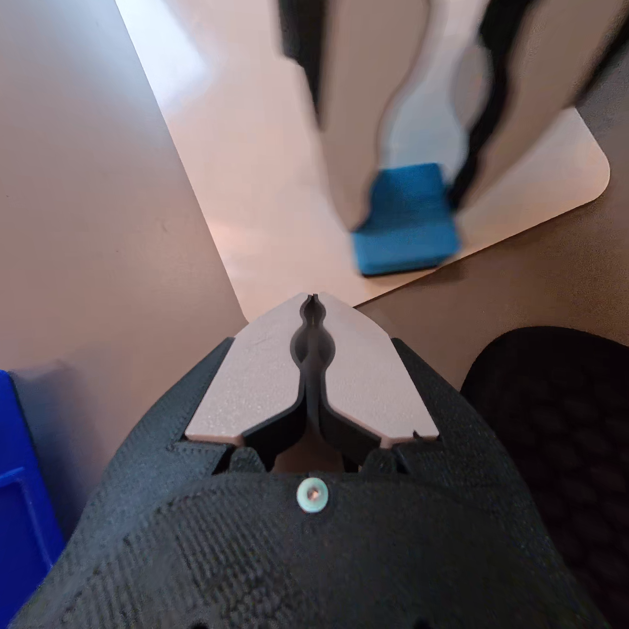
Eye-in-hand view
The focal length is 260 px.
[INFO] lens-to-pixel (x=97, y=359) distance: 14.6 centimetres
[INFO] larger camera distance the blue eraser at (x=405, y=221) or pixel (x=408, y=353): The blue eraser at (x=405, y=221)
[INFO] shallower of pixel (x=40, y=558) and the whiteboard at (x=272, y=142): Pixel (x=40, y=558)
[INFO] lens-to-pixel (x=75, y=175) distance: 15.9 centimetres
